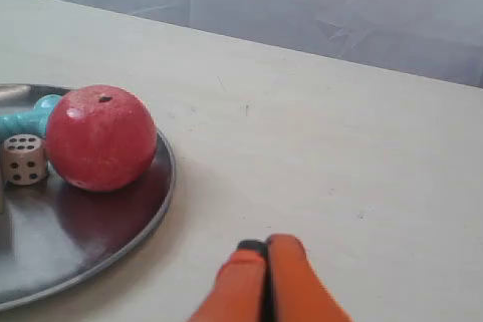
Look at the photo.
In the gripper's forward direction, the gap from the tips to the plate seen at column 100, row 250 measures 8 in.
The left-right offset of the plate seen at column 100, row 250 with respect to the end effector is 4 in left.
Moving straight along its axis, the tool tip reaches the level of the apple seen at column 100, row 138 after 9 in.
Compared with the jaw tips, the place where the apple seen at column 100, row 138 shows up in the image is higher.
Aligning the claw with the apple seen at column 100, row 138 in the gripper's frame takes 5 in left and 2 in down.
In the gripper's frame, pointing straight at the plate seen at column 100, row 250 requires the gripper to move down.
